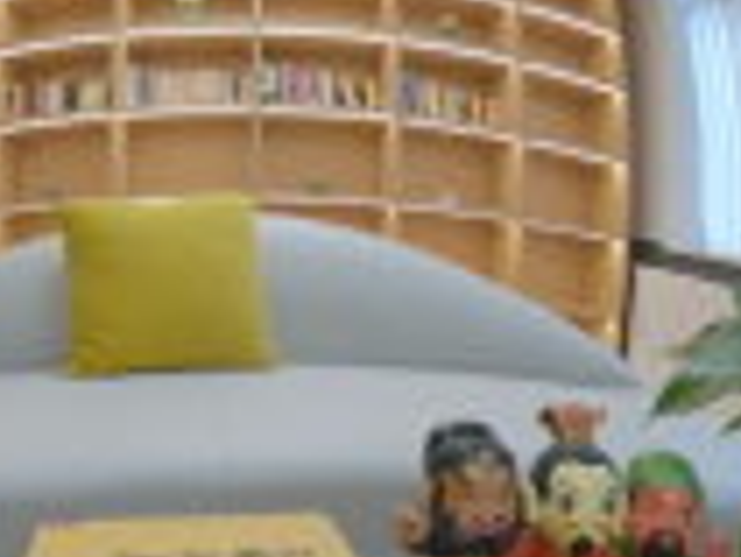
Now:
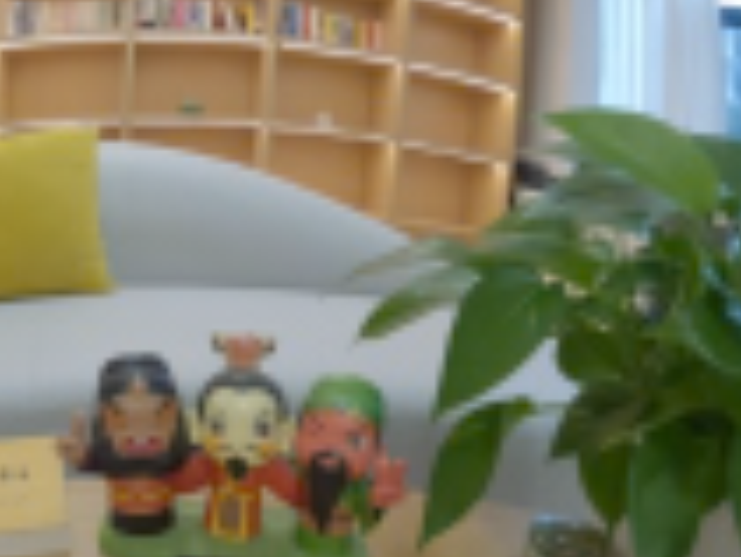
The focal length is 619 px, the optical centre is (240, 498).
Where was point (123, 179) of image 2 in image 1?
[283, 250]
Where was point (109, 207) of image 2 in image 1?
[270, 281]
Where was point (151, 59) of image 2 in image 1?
[276, 134]
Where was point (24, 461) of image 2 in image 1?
[304, 541]
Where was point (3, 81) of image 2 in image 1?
[126, 151]
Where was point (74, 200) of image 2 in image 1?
[236, 271]
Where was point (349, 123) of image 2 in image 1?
[471, 202]
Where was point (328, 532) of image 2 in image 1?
out of view
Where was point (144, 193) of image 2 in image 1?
[305, 267]
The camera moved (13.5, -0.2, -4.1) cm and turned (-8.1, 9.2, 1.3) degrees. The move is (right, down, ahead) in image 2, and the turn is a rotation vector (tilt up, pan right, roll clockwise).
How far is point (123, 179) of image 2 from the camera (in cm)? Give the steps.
In image 1: (283, 250)
Lens distortion: too large to triangulate
Depth ≈ 118.0 cm
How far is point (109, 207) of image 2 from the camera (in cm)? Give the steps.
In image 1: (270, 281)
Lens distortion: too large to triangulate
Depth ≈ 118.3 cm
